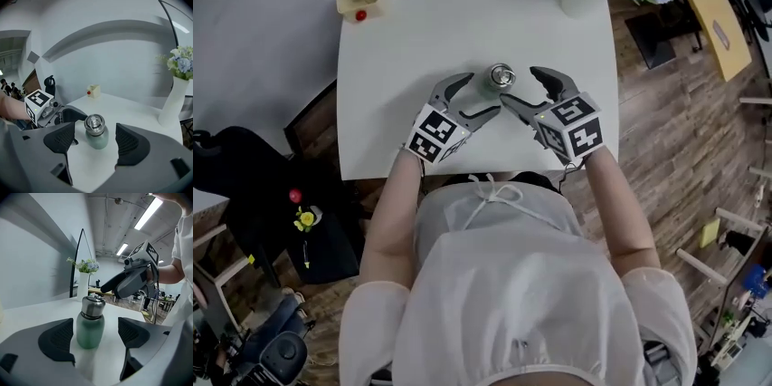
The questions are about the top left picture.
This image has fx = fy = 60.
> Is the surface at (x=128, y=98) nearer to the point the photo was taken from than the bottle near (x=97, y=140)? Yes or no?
no
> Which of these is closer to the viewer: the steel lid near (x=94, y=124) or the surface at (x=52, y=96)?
steel lid near (x=94, y=124)
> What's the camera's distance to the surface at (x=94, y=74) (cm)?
72.7
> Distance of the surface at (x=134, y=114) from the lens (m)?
0.295
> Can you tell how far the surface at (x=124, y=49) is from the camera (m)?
0.484
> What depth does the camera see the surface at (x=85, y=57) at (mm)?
644
